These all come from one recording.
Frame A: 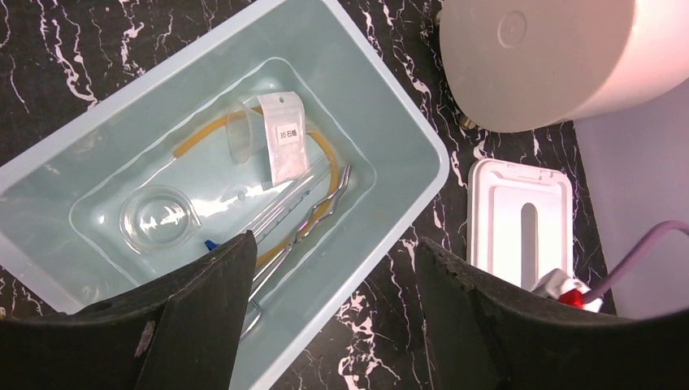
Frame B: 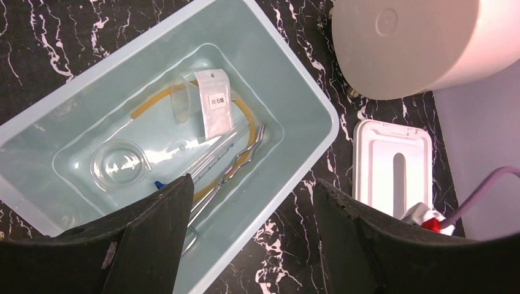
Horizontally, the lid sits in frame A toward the right.
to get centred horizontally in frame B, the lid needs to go left.
